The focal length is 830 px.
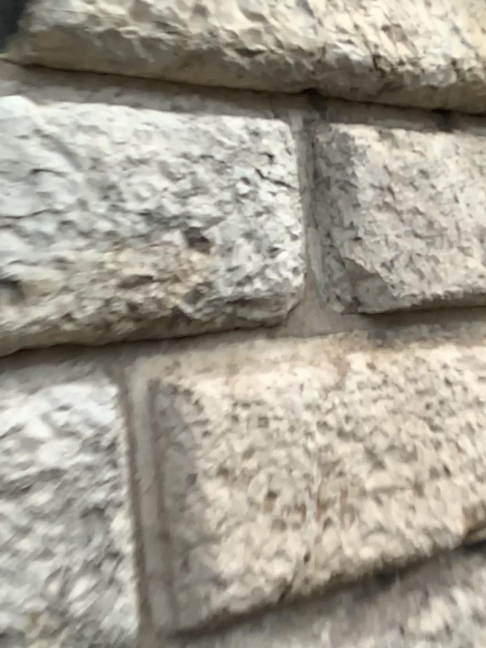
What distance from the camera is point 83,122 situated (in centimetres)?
120

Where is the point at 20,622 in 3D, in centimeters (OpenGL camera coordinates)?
(-27, -37, -105)

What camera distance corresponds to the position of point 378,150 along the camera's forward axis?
4.91 ft

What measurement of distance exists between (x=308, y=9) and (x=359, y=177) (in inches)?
12.1

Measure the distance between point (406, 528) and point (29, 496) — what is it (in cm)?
65

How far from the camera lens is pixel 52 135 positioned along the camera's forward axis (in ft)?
3.84

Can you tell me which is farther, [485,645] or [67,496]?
[485,645]

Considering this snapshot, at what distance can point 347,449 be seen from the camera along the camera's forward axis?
53.8 inches

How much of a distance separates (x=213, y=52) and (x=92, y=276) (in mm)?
447

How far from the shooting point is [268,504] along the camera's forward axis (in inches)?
51.0

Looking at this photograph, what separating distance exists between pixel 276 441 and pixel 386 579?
383 millimetres

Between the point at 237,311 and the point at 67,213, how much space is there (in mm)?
326

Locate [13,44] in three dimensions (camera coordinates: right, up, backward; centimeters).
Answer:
(-34, 41, -124)

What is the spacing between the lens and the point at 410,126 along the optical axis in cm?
166

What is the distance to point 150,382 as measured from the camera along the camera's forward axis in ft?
4.15

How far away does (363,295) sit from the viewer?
4.94ft

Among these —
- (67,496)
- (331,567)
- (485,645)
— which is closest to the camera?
(67,496)

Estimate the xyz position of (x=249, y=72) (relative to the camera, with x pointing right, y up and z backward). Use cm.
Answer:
(1, 43, -141)

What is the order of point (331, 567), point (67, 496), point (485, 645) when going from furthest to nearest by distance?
point (485, 645), point (331, 567), point (67, 496)

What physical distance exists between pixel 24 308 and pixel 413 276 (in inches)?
29.0

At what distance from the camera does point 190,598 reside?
1233mm

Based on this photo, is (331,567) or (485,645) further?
(485,645)
